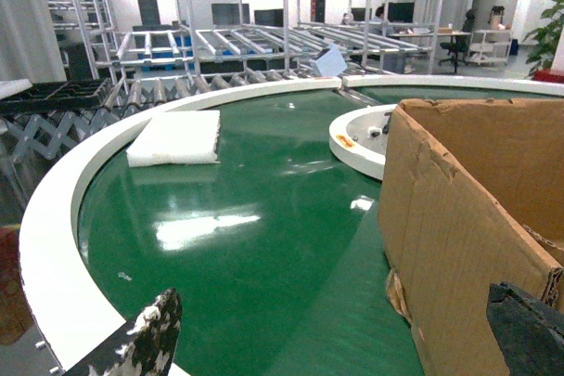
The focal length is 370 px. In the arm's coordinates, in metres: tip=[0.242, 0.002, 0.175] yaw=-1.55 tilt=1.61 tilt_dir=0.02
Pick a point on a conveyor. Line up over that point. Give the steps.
Conveyor: at (251, 244)
Spot straight below the gripper: below the picture
Offset right in the picture ≈ -0.089 m
Offset up in the picture ≈ 0.371 m
Picture right, in the arm's axes = (cos(yaw), sin(yaw)) = (cos(-1.55), sin(-1.55)) = (0.021, -1.000)
Picture up, in the arm's axes = (-sin(yaw), cos(yaw)) = (1.000, 0.021)
Move = offset right × picture right + offset up × picture up = -0.089 × (0.021, -1.000) + 0.371 × (1.000, 0.021) = (0.369, 0.097) m
Goal = tip + move = (0.242, 0.002) + (0.369, 0.097) = (0.611, 0.099) m
Length of the move = √(0.369² + 0.097²) = 0.382 m
Lined up before moving (within 0.02 m)? 0.382 ≥ 0.02, so no
